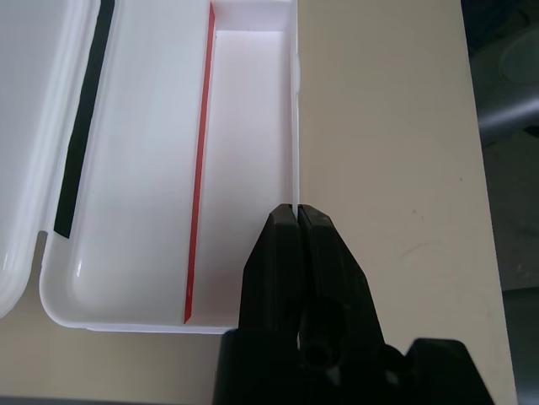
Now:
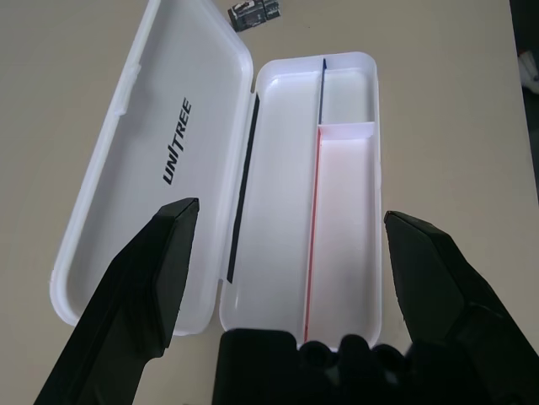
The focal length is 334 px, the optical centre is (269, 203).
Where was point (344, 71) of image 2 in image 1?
out of view
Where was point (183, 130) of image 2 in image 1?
out of view
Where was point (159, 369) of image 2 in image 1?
out of view
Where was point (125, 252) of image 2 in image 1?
on the gripper
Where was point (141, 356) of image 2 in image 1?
on the gripper
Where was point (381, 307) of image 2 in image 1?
hidden
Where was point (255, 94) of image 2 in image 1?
out of view
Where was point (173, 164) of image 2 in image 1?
out of view
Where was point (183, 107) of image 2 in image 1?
out of view
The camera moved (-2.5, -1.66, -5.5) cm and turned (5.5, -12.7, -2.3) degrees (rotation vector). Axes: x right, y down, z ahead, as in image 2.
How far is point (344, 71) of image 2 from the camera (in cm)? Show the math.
Same point in image 1: out of view, so can't triangulate
Depth ≈ 24.1 cm
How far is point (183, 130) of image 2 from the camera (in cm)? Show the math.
Same point in image 1: out of view, so can't triangulate
Depth ≈ 19.1 cm
